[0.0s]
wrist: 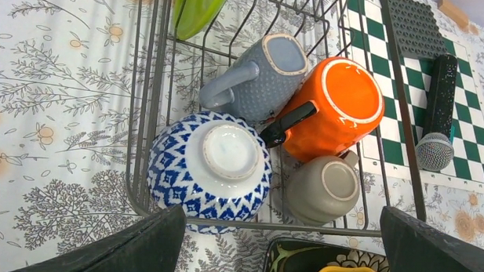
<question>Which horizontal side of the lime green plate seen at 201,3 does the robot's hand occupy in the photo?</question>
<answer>Right</answer>
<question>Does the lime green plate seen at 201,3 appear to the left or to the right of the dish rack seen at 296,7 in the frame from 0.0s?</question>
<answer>Left</answer>
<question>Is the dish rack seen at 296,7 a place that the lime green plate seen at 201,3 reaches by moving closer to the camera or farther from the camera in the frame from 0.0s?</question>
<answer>Farther</answer>
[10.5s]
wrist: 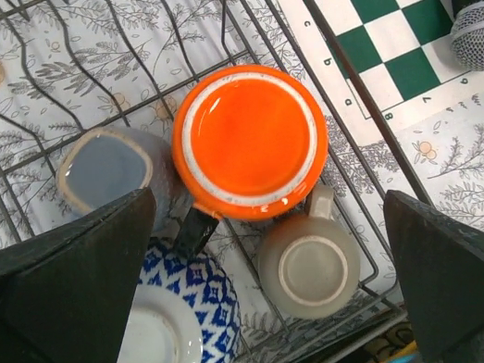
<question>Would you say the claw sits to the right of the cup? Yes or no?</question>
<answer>No</answer>
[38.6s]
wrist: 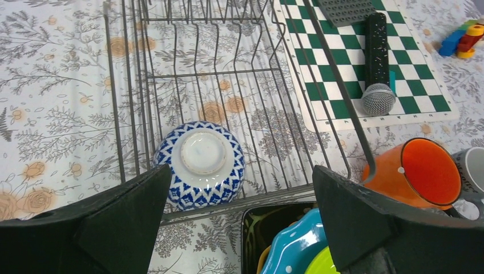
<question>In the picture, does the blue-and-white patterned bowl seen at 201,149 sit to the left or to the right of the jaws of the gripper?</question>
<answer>Left</answer>
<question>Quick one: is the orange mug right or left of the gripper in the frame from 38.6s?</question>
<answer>Right</answer>
